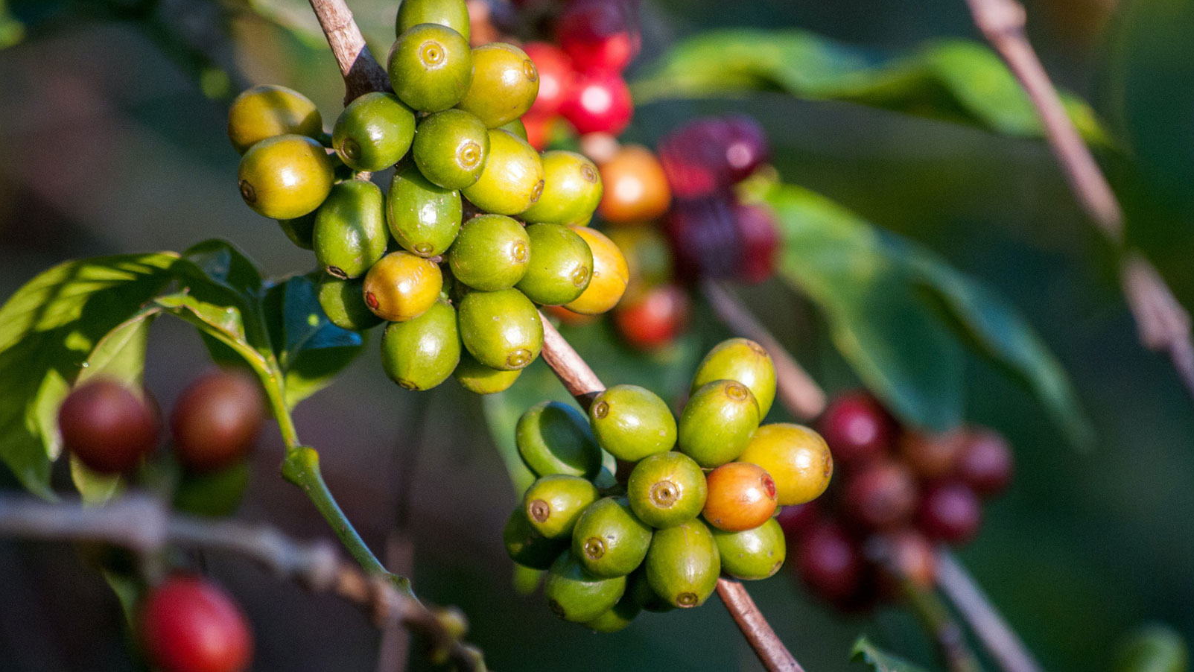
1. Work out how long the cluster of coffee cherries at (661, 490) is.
5.0 cm, roughly.
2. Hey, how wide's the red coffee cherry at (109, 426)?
roughly 1.3 cm
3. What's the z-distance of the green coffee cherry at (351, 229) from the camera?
Its depth is about 17.9 cm.
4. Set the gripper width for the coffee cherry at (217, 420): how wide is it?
Around 1.2 cm, I'd say.
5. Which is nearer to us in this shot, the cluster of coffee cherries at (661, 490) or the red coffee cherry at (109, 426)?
The red coffee cherry, it seems.
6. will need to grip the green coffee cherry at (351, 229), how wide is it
Approximately 1.1 cm.
